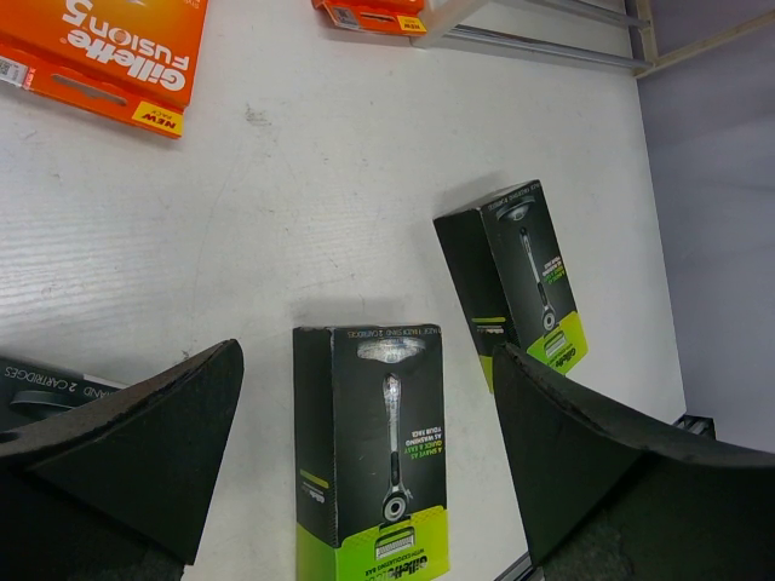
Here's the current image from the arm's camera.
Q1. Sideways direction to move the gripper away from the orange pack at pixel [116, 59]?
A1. Right

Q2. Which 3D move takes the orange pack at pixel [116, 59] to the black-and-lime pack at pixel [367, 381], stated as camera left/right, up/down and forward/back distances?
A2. Right 13.6 cm, down 18.7 cm and forward 5.4 cm

